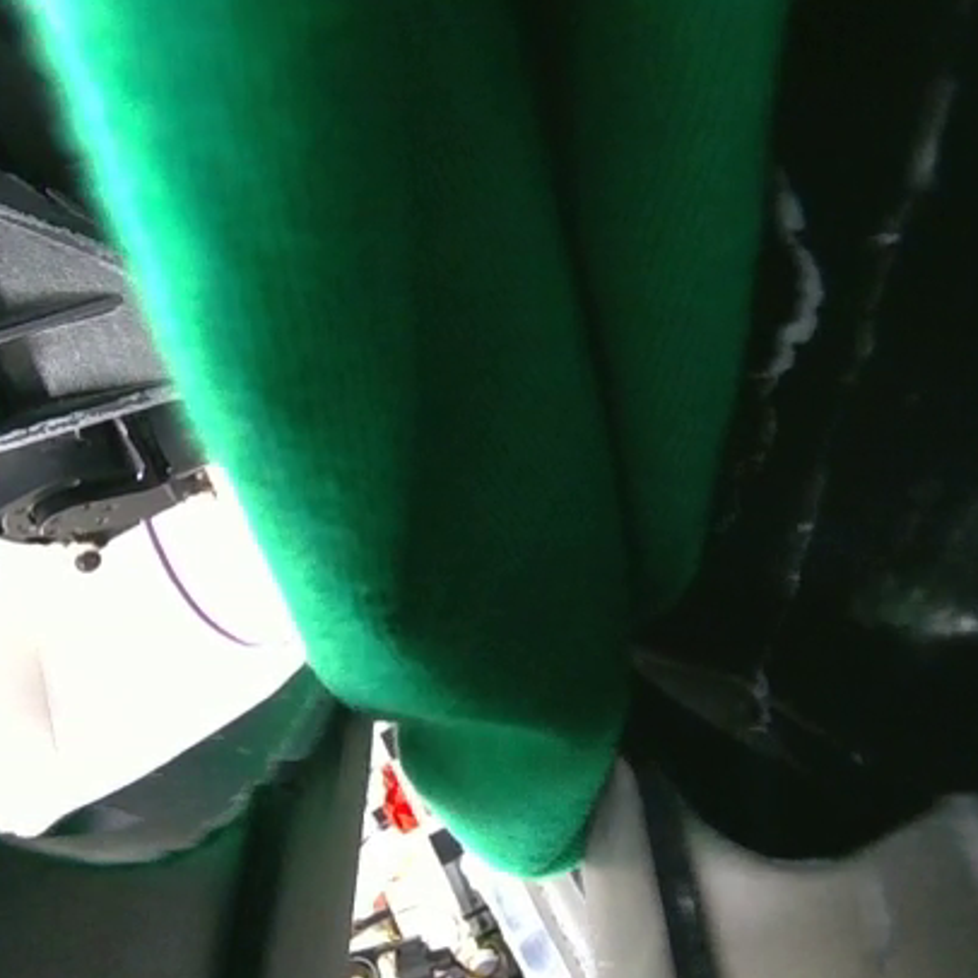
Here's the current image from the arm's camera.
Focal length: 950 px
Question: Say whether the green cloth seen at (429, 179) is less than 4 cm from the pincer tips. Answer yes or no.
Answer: No

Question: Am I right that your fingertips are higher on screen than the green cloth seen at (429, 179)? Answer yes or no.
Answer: No

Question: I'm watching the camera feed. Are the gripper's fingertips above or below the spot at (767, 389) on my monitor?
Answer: Below

